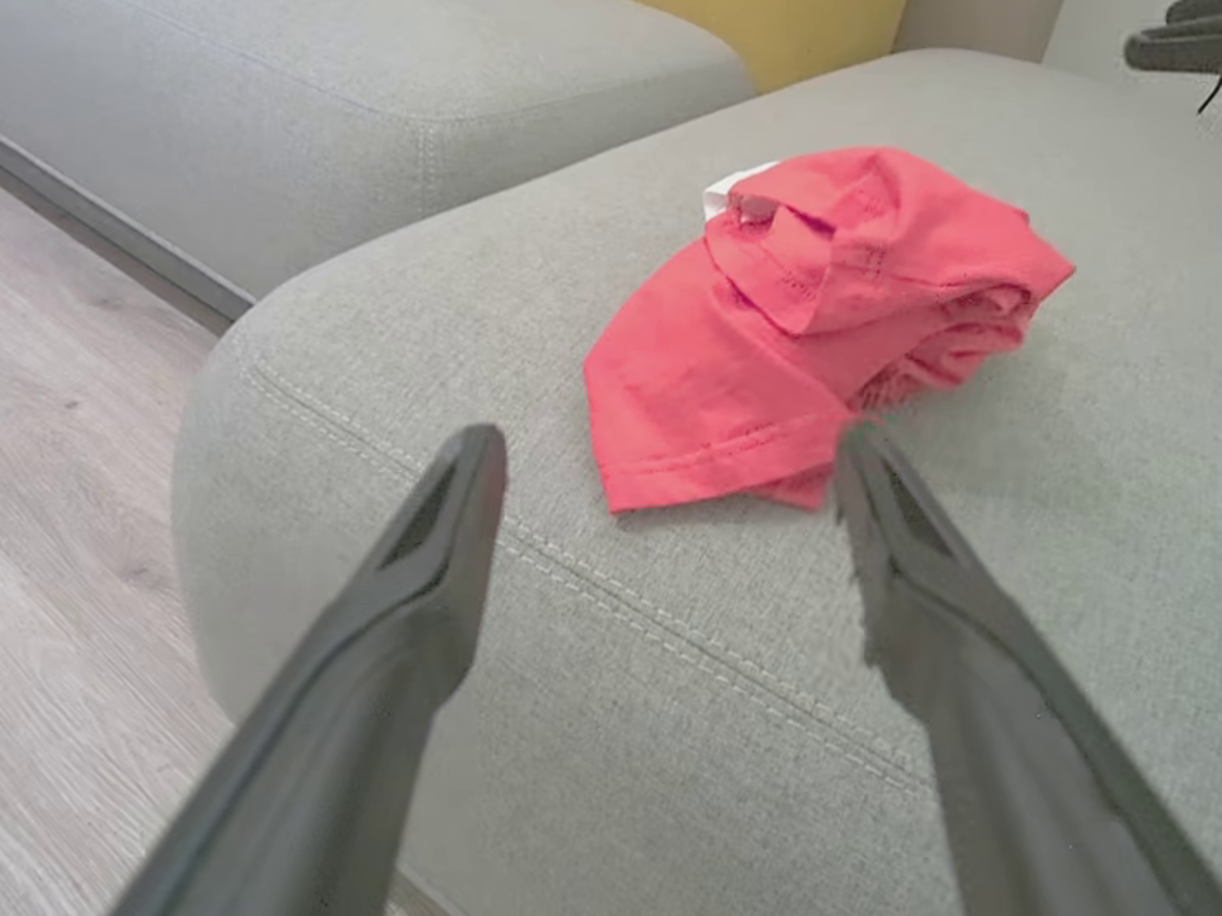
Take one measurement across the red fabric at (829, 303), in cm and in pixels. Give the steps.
Real size ≈ 17.9 cm
Edge pixels: (603, 485), (971, 190)
Apparent size = √((971 - 603)² + (485 - 190)²) = 472 px
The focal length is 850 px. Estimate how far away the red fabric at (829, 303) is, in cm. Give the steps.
Depth = focal length · real size / apparent size = 850 · 17.9 / 472 = 32.2 cm
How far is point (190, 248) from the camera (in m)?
0.827
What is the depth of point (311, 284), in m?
0.427
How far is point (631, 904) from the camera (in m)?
0.308
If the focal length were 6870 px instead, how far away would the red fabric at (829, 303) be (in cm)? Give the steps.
Depth = focal length · real size / apparent size = 6870 · 17.9 / 472 = 260.5 cm
